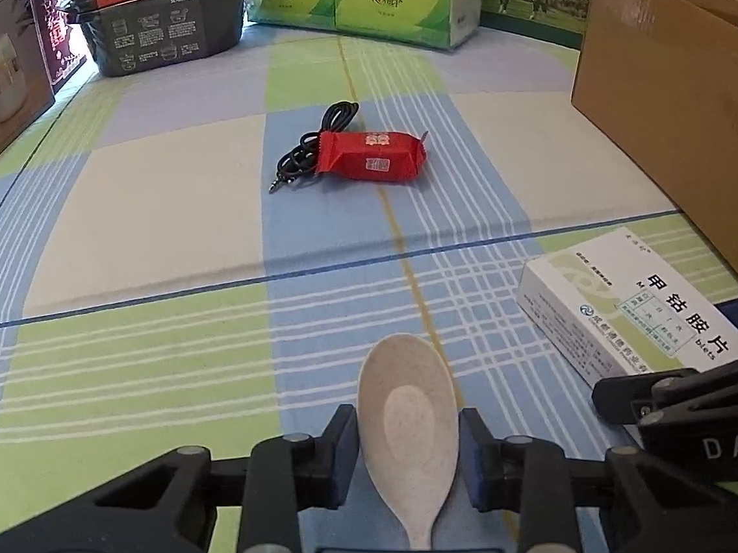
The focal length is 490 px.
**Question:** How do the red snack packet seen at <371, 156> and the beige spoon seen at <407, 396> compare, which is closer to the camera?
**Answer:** The beige spoon

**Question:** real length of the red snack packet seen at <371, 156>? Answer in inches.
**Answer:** 2.5 in

